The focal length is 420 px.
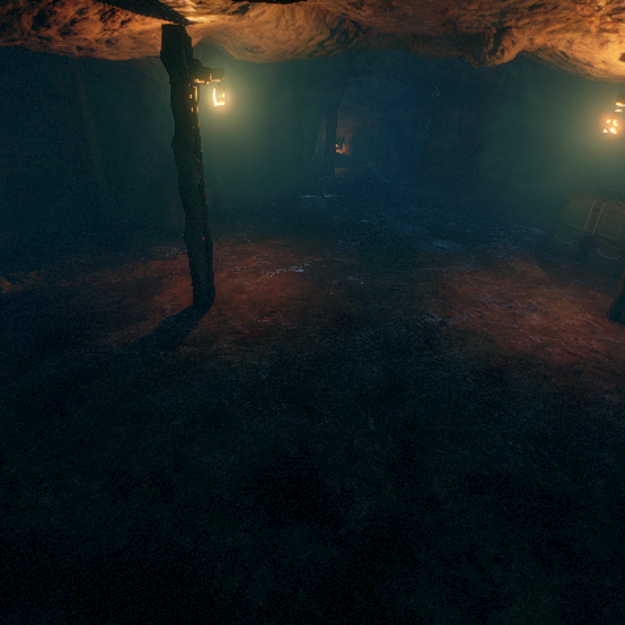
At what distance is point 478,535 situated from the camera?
4.36 metres

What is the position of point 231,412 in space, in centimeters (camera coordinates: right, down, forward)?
(-111, 141, 584)

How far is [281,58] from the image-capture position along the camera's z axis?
1038 centimetres

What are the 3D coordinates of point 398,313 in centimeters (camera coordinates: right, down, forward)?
(180, 3, 865)

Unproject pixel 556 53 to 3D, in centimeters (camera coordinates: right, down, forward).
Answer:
(504, -534, 868)

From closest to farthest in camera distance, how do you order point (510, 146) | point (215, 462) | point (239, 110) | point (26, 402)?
point (215, 462), point (26, 402), point (239, 110), point (510, 146)

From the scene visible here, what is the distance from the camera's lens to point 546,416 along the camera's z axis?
605 centimetres

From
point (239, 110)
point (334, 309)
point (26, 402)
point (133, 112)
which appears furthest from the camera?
point (239, 110)

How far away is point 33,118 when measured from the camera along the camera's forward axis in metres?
12.6

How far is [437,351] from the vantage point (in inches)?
297

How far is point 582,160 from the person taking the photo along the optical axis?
48.4ft

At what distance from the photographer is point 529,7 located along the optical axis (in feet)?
20.9

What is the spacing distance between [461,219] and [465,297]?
6.97m

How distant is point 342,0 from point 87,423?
7.45 m

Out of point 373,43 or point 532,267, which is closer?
point 373,43

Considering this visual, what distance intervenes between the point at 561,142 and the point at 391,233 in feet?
25.1

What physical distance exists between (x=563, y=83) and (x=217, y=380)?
560 inches

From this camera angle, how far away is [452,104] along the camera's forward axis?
15.0 metres

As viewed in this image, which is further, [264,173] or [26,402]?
[264,173]

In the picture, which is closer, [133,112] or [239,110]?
[133,112]

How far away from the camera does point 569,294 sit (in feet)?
32.1

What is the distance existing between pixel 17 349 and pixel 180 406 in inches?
131

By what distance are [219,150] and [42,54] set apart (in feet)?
18.0
